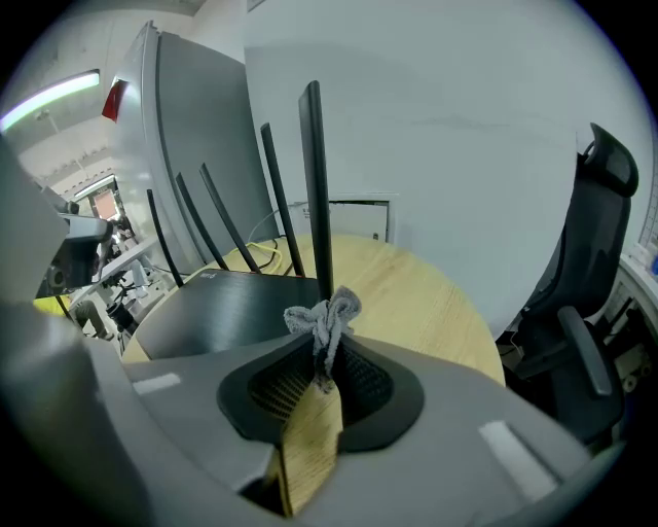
[request] Can you tell if the small bunched grey cloth is more than 7.6 inches away from the camera? Write 'None' for anything that's not in the picture.
[reply] No
[request] Let me know the depth of the spot at 450,256.
[reply] 13 inches
[request] What's the distance from my viewpoint to the spot at 389,204?
[reply] 14 inches
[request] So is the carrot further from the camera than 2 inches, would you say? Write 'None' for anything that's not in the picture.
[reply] None
